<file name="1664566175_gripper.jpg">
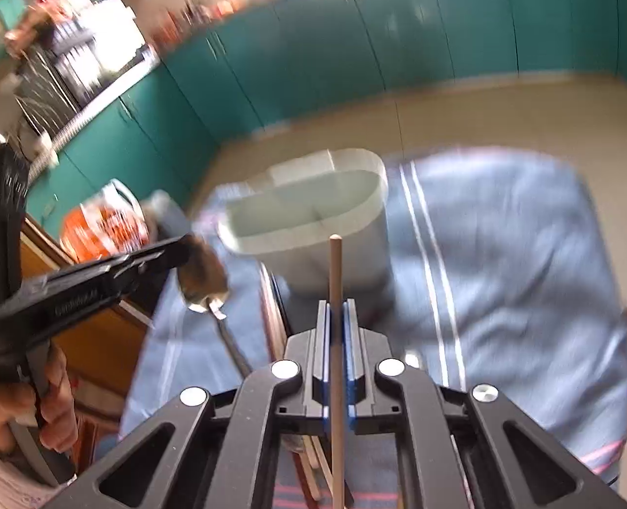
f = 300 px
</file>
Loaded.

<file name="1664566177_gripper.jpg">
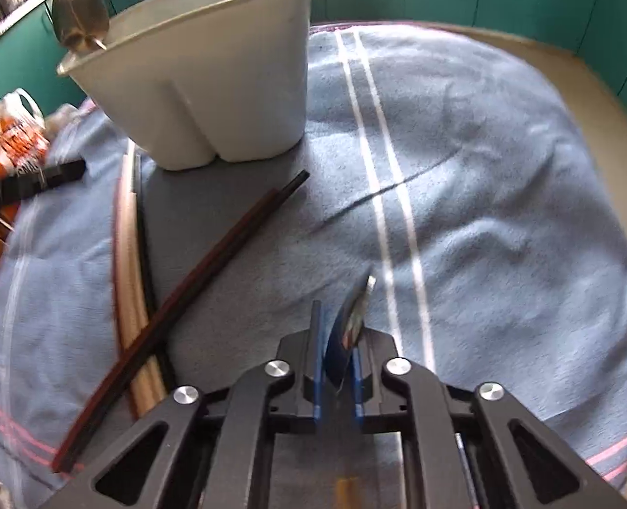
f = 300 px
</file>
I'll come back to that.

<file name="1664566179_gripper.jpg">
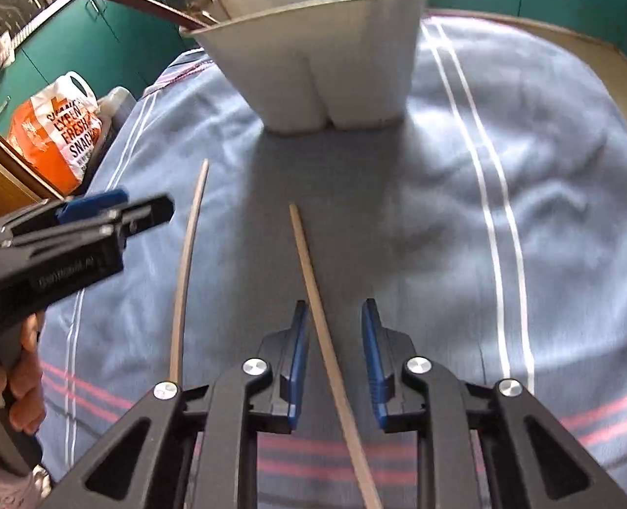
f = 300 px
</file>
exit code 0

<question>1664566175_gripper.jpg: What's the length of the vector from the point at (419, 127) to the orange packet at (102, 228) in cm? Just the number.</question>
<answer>132.7</answer>
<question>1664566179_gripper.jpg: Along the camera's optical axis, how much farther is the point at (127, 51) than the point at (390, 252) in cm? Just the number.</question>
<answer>84.0</answer>
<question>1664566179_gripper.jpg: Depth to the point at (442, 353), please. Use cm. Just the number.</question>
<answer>12.9</answer>
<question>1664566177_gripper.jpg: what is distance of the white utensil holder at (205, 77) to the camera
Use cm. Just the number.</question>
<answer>10.9</answer>
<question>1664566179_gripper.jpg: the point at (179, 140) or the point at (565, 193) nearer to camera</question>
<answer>point at (565, 193)</answer>
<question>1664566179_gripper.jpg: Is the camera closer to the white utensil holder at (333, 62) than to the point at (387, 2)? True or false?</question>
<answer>False</answer>
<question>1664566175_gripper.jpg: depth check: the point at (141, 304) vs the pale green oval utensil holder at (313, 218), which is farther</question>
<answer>point at (141, 304)</answer>
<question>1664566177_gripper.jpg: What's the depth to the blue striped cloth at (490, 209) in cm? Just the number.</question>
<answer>13.4</answer>
